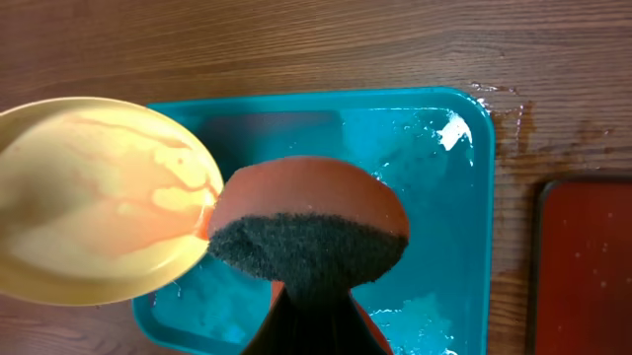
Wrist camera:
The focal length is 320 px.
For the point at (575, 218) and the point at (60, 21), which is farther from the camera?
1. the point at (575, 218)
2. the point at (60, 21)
2
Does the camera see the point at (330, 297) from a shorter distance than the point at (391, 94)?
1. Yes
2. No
1
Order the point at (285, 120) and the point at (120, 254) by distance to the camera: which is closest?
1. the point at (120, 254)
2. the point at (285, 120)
1
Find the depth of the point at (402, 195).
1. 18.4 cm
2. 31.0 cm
2
